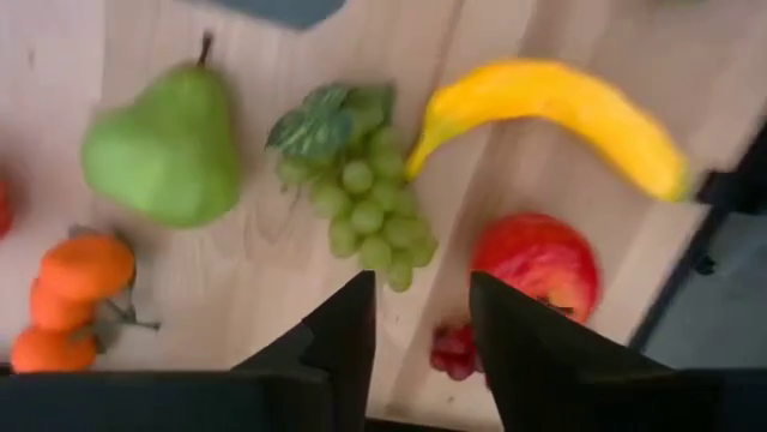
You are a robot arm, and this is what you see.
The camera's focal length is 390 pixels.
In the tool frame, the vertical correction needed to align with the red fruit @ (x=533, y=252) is 3.9cm down.
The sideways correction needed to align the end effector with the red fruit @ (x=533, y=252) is 7.5cm right.
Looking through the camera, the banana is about 21.8cm away.
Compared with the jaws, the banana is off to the right.
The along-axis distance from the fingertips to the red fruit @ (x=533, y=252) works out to 10.9cm.
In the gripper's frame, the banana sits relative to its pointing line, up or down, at 5.1cm up.
